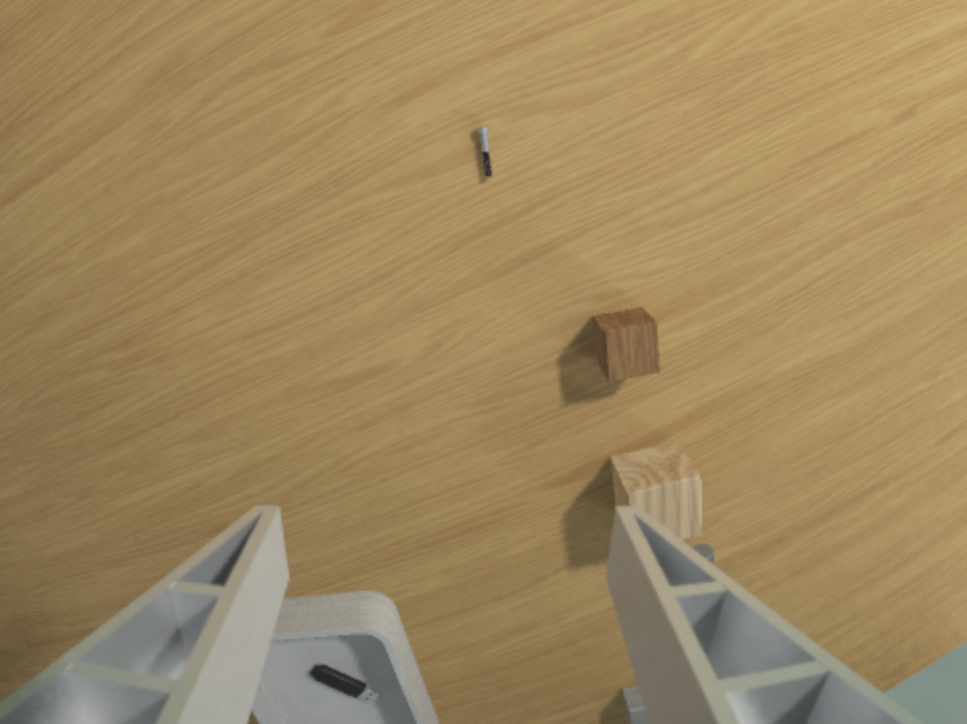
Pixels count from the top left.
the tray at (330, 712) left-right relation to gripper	Left.
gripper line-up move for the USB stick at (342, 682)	7.6 cm to the left; 29.9 cm down.
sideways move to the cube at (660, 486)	11.1 cm to the right.
